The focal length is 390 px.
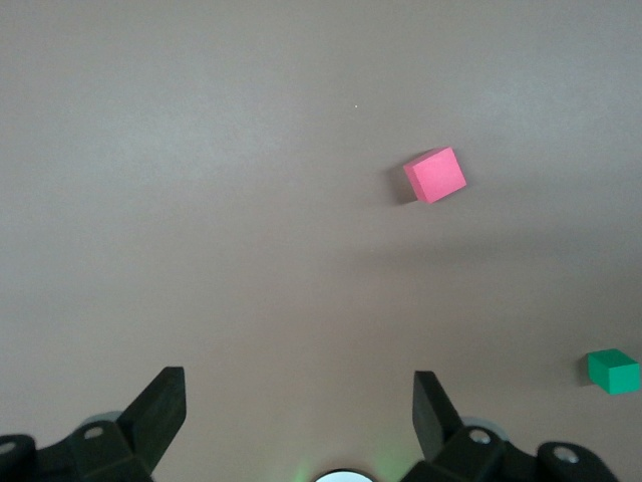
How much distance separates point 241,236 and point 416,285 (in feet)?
0.97

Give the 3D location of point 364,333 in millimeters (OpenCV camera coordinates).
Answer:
(68, 149, 656)

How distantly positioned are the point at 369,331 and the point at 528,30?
1.689 ft

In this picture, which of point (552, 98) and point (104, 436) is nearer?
point (104, 436)

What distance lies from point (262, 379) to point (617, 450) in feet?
2.18

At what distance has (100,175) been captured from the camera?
0.60 m

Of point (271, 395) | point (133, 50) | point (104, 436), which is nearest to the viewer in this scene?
point (104, 436)

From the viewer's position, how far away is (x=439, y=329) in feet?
2.15

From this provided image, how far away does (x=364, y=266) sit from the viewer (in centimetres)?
63.1

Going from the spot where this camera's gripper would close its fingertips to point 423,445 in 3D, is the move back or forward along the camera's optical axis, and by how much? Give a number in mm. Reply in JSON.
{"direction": "back", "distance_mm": 29}

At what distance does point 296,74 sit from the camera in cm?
56.7

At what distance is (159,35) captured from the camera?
55.4cm

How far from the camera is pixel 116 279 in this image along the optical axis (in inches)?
24.91

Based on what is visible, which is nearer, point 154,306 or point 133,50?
point 133,50

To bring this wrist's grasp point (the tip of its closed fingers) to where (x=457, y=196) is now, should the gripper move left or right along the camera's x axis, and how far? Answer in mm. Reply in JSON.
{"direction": "right", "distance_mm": 220}

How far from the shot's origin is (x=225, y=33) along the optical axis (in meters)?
0.55

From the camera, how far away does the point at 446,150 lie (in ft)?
1.76

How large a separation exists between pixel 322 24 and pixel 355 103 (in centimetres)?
11.9

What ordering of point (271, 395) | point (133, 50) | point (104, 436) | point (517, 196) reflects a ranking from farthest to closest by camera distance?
point (271, 395) > point (517, 196) > point (133, 50) > point (104, 436)

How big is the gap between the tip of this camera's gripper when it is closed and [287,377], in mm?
538

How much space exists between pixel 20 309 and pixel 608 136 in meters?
0.98

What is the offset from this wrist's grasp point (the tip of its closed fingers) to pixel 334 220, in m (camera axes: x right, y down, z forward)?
(0.027, -0.101, 0.450)

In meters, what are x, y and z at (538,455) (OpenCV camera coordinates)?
(0.055, 0.054, 0.099)

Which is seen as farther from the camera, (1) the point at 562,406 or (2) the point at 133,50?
(1) the point at 562,406

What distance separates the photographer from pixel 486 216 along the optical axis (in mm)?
615

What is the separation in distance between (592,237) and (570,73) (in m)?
0.26

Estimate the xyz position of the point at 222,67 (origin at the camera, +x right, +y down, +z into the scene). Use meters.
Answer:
(-0.149, -0.259, 0.564)
